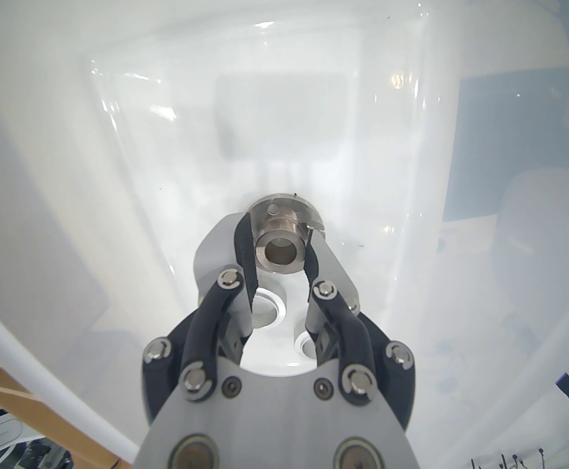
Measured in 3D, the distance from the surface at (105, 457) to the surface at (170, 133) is 55.6 cm.
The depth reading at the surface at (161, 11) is 9.7 cm.
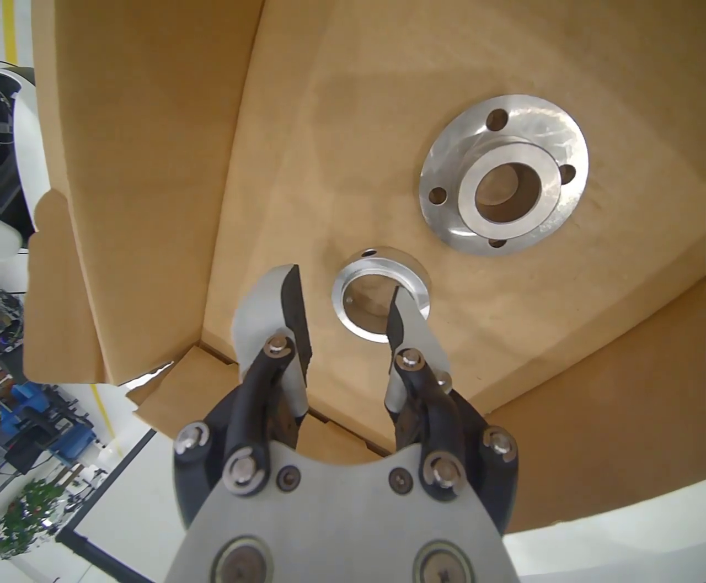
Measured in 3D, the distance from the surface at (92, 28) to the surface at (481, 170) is 12.0 cm.
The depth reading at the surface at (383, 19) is 8.3 cm.
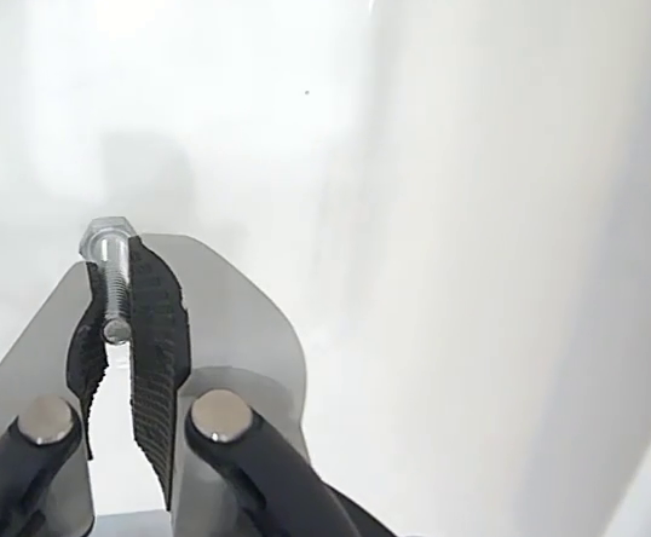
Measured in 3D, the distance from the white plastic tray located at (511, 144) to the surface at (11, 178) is 13.6 cm.
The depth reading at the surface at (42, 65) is 12.1 cm.
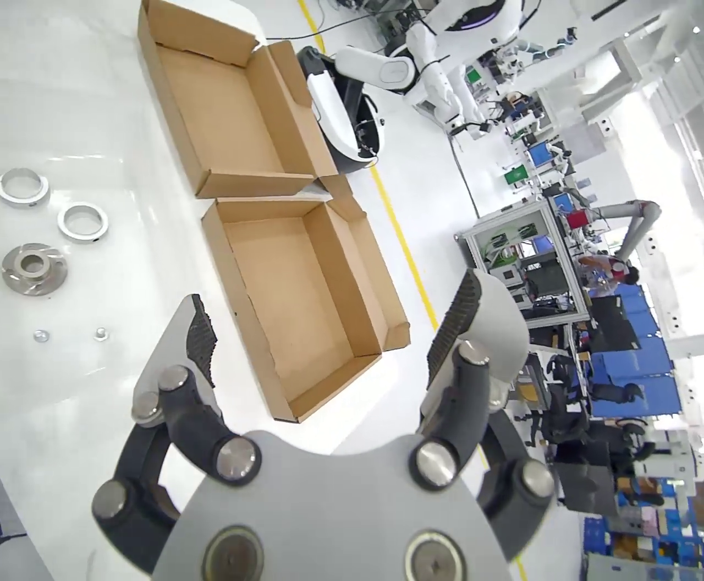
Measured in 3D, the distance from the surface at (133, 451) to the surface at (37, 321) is 31.4 cm.
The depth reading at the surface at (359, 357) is 52.0 cm.
